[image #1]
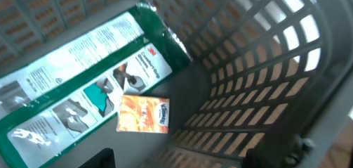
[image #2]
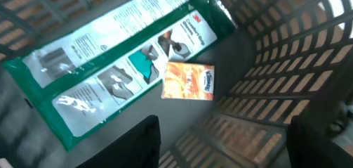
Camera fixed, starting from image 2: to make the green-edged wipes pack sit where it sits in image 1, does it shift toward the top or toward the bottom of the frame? toward the bottom
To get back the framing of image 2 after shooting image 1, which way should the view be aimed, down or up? down
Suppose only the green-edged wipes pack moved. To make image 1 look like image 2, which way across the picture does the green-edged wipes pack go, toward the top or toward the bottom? toward the top
